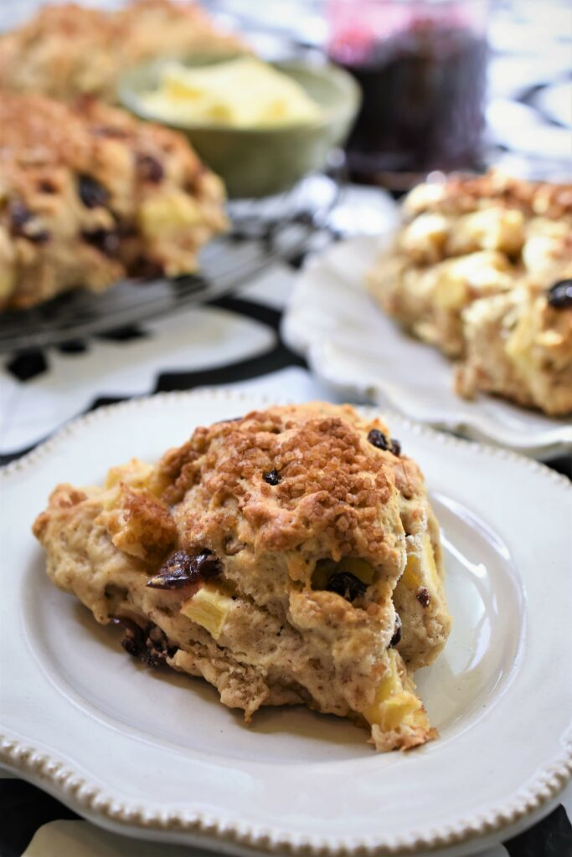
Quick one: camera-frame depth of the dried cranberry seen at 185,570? 35.1 cm.
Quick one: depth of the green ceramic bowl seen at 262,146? 58.3 cm.
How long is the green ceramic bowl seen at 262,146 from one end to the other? 9.1 cm end to end.
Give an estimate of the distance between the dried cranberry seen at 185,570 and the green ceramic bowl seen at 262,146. Somewhere around 27.3 cm.
